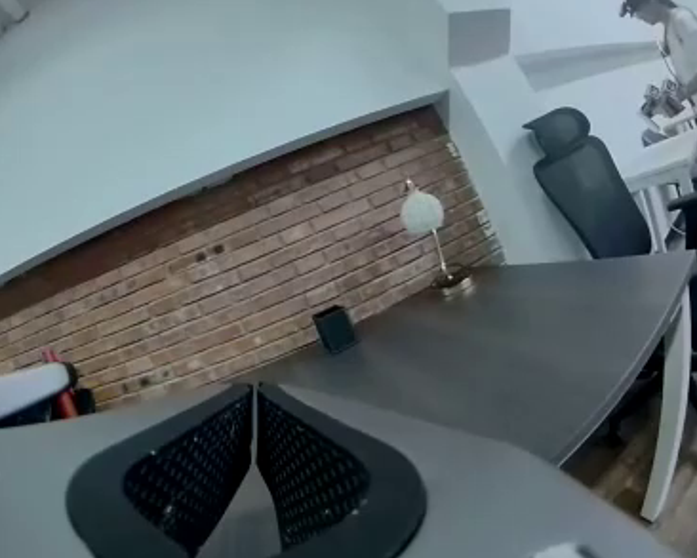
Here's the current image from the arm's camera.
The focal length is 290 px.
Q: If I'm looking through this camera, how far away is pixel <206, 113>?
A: Around 78.2 centimetres.
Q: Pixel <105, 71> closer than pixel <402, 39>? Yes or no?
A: Yes.
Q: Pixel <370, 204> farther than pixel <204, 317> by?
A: Around 16.3 centimetres.
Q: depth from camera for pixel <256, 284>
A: Around 97.0 centimetres.
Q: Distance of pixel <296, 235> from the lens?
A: Around 100.7 centimetres.
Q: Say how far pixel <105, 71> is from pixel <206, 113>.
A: Around 50.4 centimetres.
